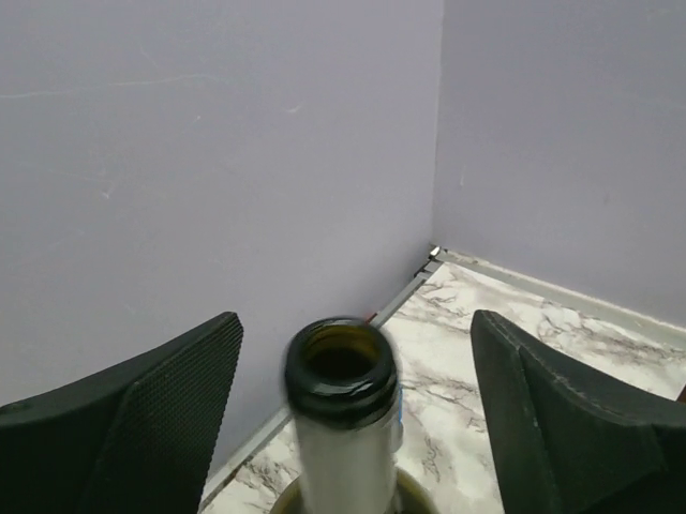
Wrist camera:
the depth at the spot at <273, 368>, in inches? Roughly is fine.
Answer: About 18 in
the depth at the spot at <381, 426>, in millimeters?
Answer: About 118 mm
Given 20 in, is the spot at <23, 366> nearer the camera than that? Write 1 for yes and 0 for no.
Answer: 1
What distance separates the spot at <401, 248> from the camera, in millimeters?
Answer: About 597 mm
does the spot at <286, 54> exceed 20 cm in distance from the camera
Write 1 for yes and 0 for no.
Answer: 1
